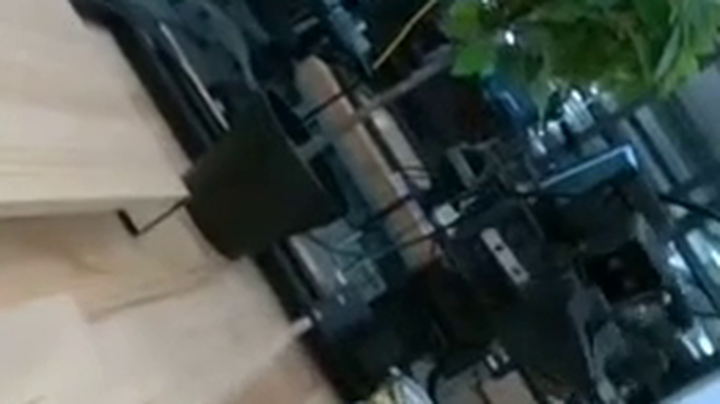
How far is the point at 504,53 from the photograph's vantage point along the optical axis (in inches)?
26.31

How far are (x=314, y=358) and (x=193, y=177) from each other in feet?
0.608

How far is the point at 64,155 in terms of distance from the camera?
1.392 ft

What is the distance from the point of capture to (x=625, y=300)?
23.86 inches

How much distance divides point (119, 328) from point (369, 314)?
370mm

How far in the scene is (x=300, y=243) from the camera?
86.0cm

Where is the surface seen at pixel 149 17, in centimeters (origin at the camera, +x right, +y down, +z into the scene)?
(-20.0, -17.2, 84.9)

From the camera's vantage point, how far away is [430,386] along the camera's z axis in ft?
2.530

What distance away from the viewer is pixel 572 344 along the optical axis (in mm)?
543

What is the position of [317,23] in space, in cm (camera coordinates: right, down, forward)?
(-23.9, -93.9, 485.3)

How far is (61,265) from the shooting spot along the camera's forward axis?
0.455 m

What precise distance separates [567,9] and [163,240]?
12.96 inches

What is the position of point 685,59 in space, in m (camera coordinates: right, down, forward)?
(0.234, -0.102, 0.677)

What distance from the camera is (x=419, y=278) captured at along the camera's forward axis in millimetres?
755

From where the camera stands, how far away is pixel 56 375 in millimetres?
389
